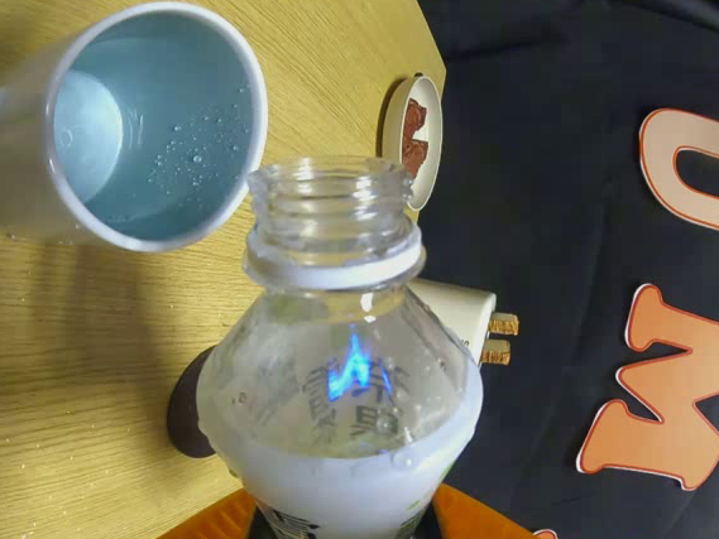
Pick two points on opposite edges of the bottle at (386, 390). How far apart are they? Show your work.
Actual span ≈ 5.9 cm
Edge pixels: (215, 347), (479, 414)
Span in pixels = √((479 - 215)² + (414 - 347)²) = 272 px
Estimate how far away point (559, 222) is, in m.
0.62
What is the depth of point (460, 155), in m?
0.69
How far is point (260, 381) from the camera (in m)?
0.08
